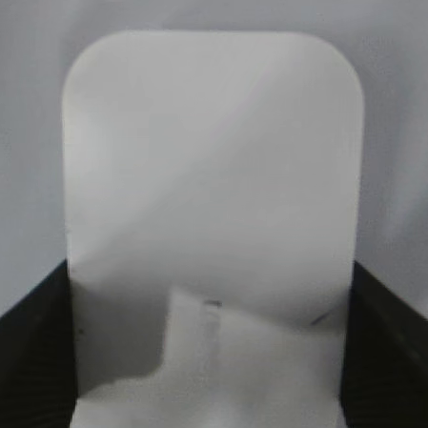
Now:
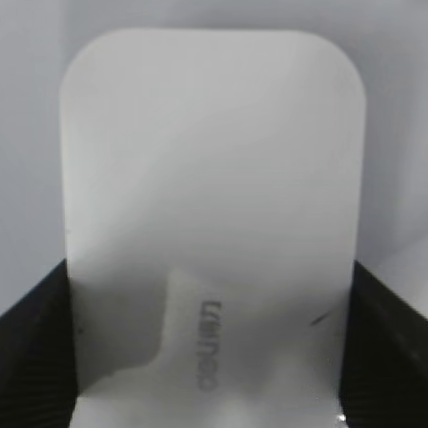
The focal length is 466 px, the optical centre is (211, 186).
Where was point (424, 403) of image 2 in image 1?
on the gripper
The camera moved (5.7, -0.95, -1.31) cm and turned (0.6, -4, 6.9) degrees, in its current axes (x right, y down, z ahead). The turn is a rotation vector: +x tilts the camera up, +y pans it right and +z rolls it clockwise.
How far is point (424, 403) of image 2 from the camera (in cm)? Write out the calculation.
Match in image 1: it moves with the camera, so can't triangulate
Depth ≈ 7.1 cm
